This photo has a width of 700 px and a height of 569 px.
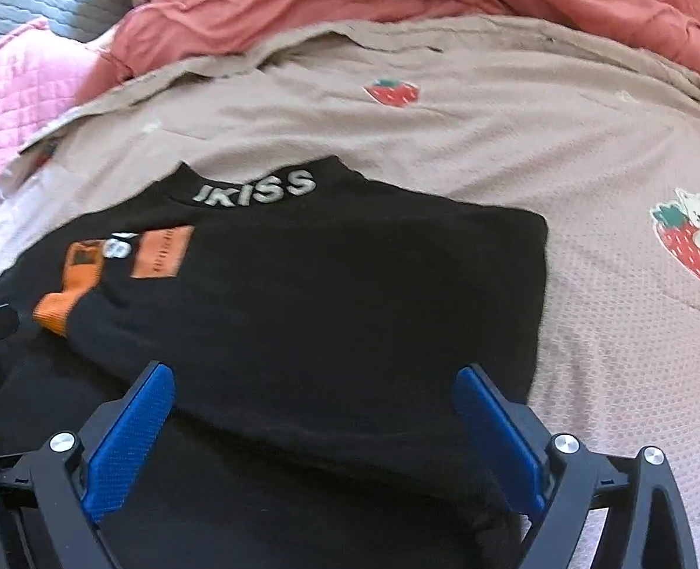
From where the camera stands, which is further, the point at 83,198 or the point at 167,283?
the point at 83,198

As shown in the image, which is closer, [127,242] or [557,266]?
[557,266]

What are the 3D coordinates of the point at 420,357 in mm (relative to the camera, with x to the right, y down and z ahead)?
(34, 34, 166)

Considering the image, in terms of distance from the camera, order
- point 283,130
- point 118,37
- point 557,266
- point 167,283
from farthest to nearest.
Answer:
point 118,37 → point 283,130 → point 167,283 → point 557,266

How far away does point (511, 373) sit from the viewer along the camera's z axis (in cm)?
15.2

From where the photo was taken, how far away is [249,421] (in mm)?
150

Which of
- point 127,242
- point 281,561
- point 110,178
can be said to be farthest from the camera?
point 110,178

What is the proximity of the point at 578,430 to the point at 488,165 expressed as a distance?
190 millimetres

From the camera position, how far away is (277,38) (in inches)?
15.70

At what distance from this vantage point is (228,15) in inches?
15.84

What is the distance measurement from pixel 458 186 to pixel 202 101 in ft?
1.140

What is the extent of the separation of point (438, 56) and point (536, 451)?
1.374 feet

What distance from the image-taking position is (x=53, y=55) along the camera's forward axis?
456 millimetres

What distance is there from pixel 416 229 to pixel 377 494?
138mm

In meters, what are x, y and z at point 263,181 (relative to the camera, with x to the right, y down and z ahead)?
(-0.063, -0.076, 0.253)

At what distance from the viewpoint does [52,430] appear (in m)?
0.157

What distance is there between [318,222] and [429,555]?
19.3cm

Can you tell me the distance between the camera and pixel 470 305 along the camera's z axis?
168mm

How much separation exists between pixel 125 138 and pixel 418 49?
39.8 centimetres

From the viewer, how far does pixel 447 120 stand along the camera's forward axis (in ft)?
0.918

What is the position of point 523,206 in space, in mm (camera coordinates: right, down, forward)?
(117, -50, 216)

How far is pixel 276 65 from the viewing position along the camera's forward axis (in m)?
0.409
